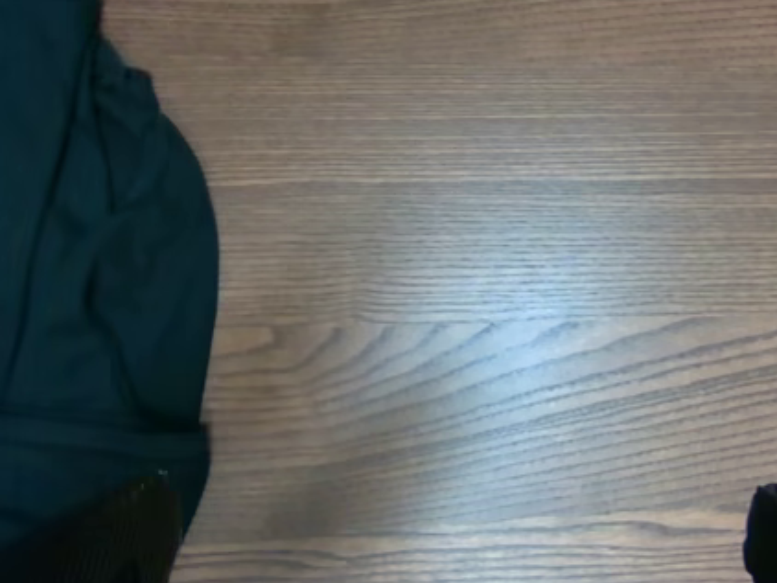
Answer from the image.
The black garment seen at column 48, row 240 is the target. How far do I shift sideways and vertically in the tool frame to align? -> 22.3 cm left and 4.1 cm down
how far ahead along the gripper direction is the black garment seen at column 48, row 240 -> 22.5 cm
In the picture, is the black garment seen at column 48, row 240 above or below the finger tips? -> above
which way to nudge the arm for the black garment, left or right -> left
